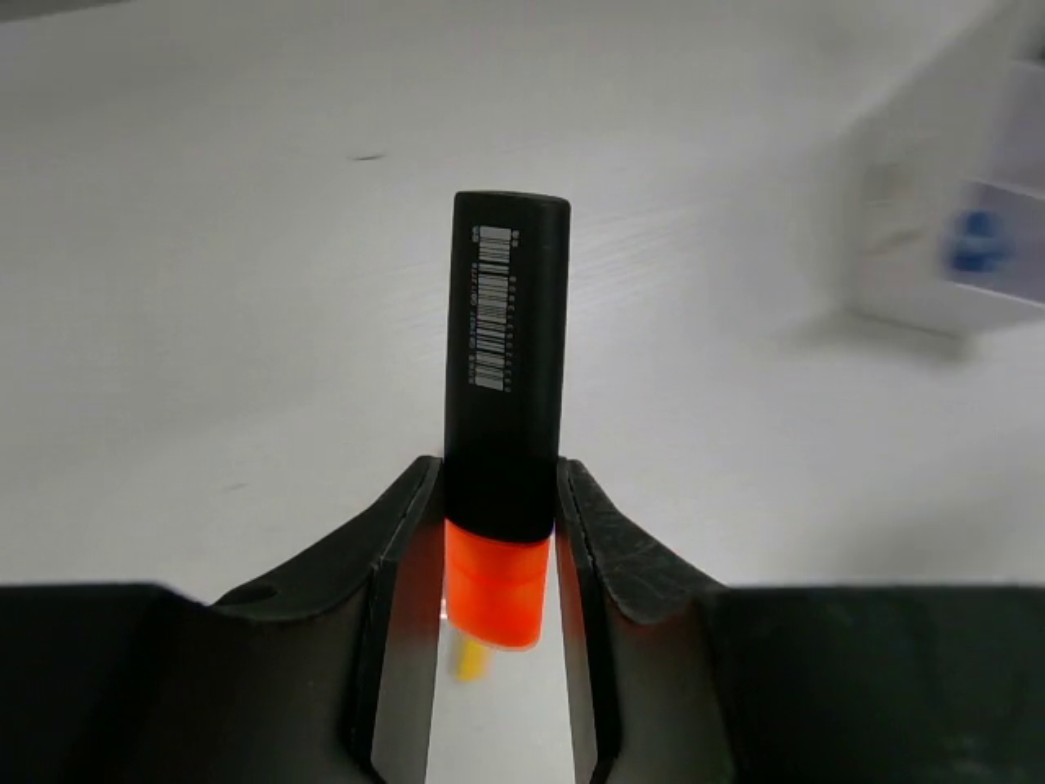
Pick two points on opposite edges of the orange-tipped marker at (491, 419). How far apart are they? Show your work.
True size ≈ 2.2 cm
Edge pixels: (446, 418), (559, 423)
Size in the image = √((559 − 446)² + (423 − 418)²) = 113 px
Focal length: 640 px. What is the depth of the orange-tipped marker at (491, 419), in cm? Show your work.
Distance = focal length × true size ÷ size in the image = 640 × 2.2 ÷ 113 = 12.5 cm
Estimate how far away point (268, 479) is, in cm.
32.5
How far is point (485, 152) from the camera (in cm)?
36.2
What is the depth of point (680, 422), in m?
0.36
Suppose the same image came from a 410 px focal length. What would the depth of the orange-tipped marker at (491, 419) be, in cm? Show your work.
Distance = focal length × true size ÷ size in the image = 410 × 2.2 ÷ 113 = 8.0 cm
